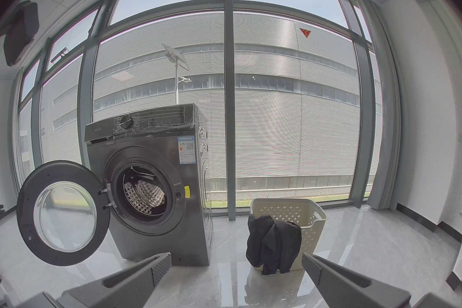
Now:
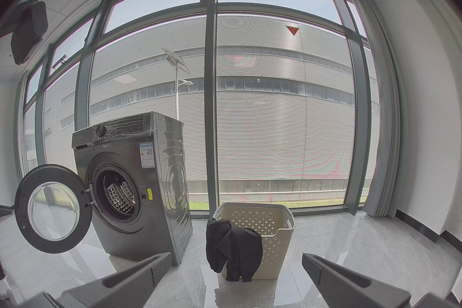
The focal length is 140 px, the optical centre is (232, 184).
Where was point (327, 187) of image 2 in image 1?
[334, 183]
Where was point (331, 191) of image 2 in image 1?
[337, 187]
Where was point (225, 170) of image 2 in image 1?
[242, 167]
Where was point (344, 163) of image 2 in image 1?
[349, 161]
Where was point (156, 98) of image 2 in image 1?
[171, 92]
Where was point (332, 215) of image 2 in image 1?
[339, 208]
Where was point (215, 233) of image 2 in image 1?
[260, 228]
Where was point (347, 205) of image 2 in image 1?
[352, 199]
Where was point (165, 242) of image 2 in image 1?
[199, 242]
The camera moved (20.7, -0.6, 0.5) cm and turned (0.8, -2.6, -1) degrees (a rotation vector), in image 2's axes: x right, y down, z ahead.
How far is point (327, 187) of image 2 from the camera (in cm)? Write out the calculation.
In image 1: (334, 183)
Lens distortion: too large to triangulate
Depth by eye ≈ 131.1 cm
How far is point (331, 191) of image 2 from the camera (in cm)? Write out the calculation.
In image 1: (337, 187)
Lens distortion: too large to triangulate
Depth by eye ≈ 132.6 cm
